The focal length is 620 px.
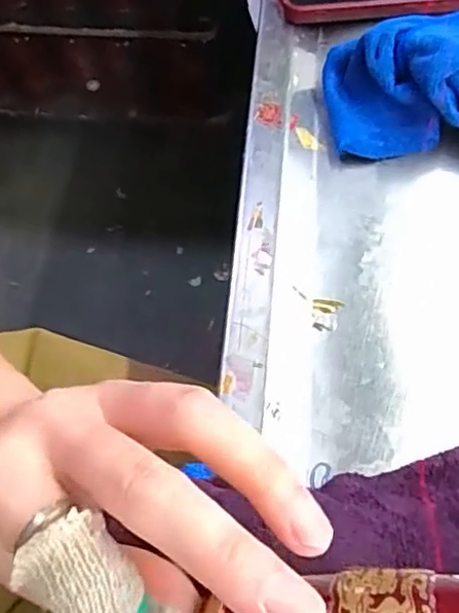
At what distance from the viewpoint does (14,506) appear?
177 millimetres

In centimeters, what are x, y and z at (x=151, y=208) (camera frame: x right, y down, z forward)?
(-15.5, -20.3, 123.4)

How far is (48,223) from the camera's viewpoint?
1.259m

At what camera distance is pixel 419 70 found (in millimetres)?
355

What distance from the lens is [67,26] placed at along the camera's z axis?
1.030 metres

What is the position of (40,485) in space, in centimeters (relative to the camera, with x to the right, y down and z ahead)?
(-5.2, 4.9, 17.8)

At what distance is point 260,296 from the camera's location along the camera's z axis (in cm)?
32.9

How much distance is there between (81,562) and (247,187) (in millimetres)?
247

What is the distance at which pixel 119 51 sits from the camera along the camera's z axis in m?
1.108

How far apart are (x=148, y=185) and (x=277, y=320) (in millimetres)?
954

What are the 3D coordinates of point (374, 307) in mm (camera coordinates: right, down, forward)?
(78, -2, 333)

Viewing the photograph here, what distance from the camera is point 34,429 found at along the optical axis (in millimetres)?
189

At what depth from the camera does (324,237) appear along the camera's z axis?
13.91 inches

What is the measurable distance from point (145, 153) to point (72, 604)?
1.120m

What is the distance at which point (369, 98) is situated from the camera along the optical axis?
0.382 metres
